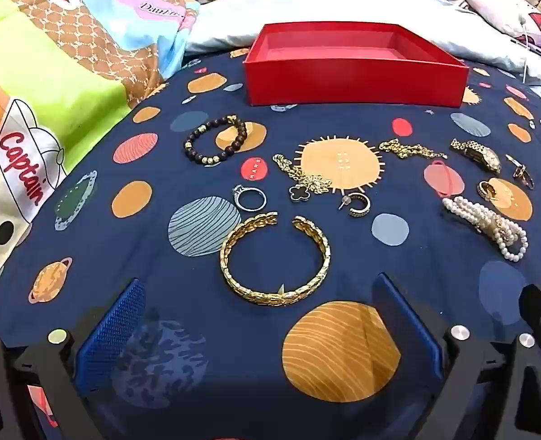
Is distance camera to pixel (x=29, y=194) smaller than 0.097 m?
No.

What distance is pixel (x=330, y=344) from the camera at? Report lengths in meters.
About 0.117 m.

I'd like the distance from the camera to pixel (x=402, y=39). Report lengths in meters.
About 0.351 m.

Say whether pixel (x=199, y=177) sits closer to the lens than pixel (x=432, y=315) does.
No.

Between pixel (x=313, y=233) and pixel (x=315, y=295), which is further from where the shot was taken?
Pixel (x=313, y=233).

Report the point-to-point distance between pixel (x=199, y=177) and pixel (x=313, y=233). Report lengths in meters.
About 0.098 m.

